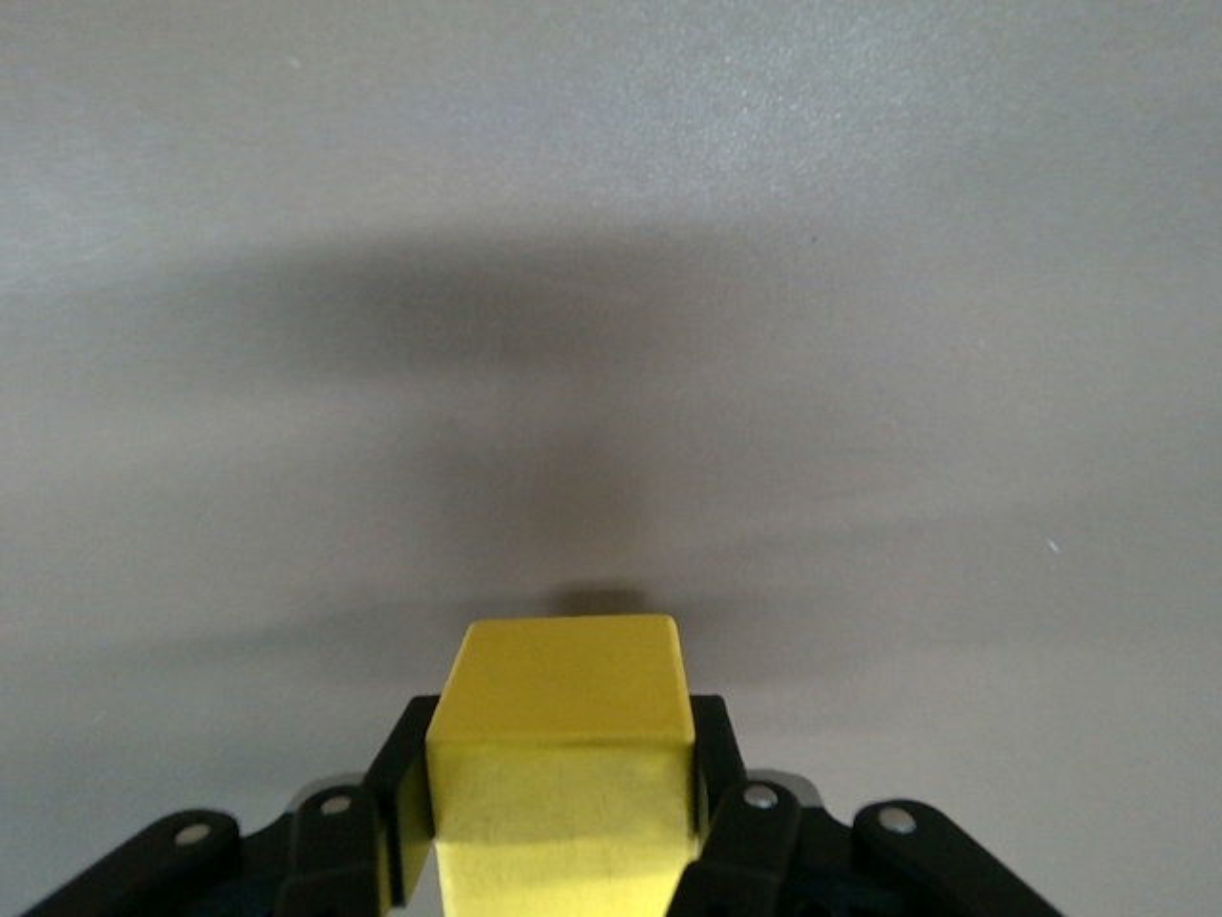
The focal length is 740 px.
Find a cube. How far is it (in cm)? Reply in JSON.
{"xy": [558, 767], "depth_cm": 13.2}
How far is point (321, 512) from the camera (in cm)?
19.0
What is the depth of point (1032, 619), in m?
0.196
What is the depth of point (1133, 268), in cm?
16.5
